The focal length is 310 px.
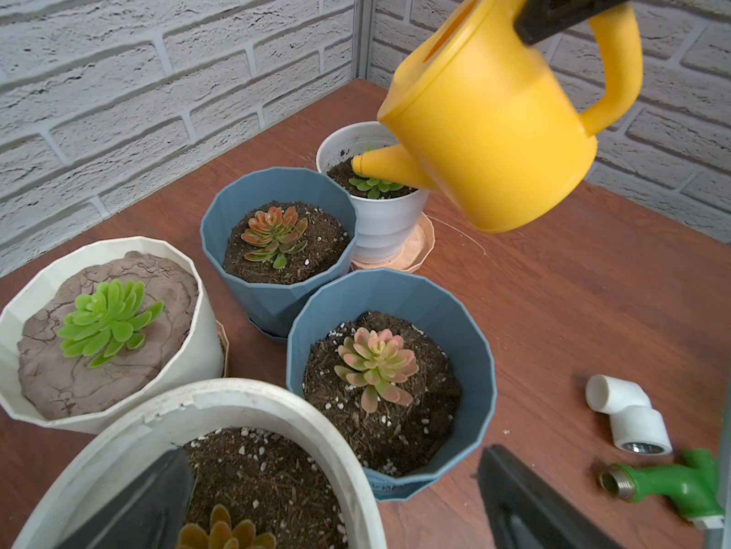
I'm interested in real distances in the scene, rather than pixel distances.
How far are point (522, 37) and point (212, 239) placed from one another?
25.2 centimetres

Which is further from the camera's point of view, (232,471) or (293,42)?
(293,42)

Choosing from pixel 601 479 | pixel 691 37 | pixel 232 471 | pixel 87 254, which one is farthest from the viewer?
pixel 691 37

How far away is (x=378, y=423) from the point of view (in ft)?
0.742

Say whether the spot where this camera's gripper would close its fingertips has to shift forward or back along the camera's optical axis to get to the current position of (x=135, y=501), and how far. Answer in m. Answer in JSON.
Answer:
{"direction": "back", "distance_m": 0.028}

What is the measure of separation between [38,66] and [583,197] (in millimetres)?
737

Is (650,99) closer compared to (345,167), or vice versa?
(345,167)

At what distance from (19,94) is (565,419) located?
0.662 metres

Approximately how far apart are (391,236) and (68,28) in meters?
0.419

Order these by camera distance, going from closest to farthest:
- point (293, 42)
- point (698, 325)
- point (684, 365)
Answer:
point (684, 365)
point (698, 325)
point (293, 42)

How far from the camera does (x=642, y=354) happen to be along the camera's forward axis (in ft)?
1.231

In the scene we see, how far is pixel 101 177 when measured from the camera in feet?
1.339

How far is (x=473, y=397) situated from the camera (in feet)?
0.718

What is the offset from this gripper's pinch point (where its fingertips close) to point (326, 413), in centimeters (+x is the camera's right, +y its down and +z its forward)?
(-2.1, 4.5, 13.5)

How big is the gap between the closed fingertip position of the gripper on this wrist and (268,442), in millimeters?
129

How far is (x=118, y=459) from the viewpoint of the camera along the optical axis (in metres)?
0.149

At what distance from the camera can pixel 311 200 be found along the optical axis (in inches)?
12.59

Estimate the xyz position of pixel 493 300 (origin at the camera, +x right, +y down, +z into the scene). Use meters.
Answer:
(0.153, 0.030, 0.392)

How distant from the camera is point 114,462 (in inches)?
5.84

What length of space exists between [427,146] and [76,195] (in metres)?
0.485

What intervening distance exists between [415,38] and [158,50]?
45.1 cm

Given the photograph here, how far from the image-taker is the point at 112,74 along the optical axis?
0.368 meters

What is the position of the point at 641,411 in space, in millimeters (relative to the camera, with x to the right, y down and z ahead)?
(247, 117, 300)

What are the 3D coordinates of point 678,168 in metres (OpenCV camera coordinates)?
(0.473, -0.151, 0.523)

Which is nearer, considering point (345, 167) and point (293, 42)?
point (345, 167)

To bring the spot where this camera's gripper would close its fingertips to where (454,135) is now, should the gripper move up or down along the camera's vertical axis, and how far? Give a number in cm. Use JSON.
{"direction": "up", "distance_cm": 12.6}

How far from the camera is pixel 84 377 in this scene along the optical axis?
194 millimetres
